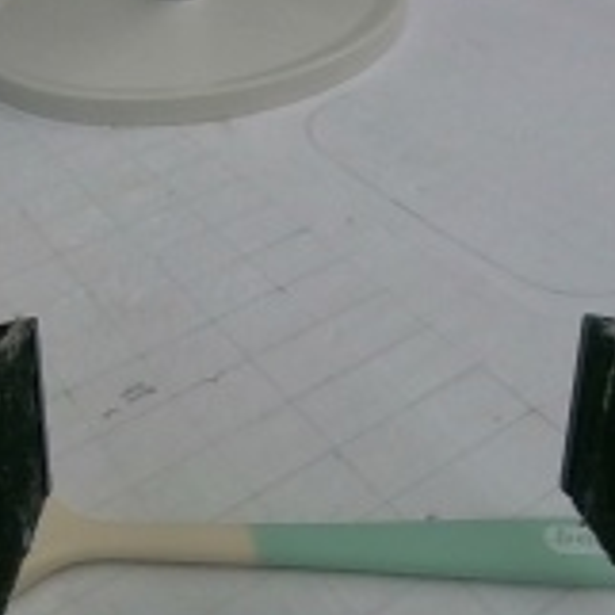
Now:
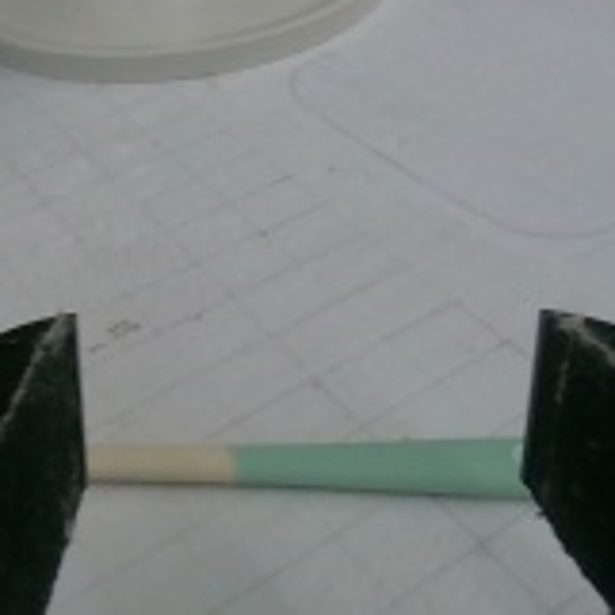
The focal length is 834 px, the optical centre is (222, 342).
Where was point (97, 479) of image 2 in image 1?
[108, 558]
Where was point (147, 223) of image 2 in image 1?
[161, 277]
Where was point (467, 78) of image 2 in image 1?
[487, 122]
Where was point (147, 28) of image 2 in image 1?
[160, 70]
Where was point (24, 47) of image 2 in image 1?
[37, 89]
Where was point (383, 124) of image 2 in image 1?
[402, 171]
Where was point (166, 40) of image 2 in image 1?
[180, 82]
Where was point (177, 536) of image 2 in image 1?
out of view
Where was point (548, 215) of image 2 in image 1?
[573, 272]
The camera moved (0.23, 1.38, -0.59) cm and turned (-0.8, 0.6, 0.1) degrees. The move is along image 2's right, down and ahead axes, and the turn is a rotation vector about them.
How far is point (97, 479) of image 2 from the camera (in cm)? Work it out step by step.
Match in image 1: (108, 558)
Lens distortion: small
Without the rotation = (108, 558) rotated by (0.8, -0.6, -0.1) degrees = (100, 546)
Disparity in y = 546 - 479 = 67 px
Pixels from centre = 546 - 342 = 204 px
Depth = (focal length * move down - pixels from centre * move ahead) / disparity = (834 * 1.38 - 204 * (-0.59)) / 67 = (1150.92 - (-120.36)) / 67 = 1271.28 / 67 = 19.0 cm
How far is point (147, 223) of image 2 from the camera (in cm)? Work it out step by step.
Match in image 1: (161, 277)
Lens distortion: small
Without the rotation = (161, 277) rotated by (0.8, -0.6, -0.1) degrees = (152, 265)
Disparity in y = 265 - 223 = 42 px
Pixels from centre = 265 - 342 = -77 px
Depth = (focal length * move down - pixels from centre * move ahead) / disparity = (834 * 1.38 - (-77) * (-0.59)) / 42 = (1150.92 - 45.43) / 42 = 1105.49 / 42 = 26.3 cm
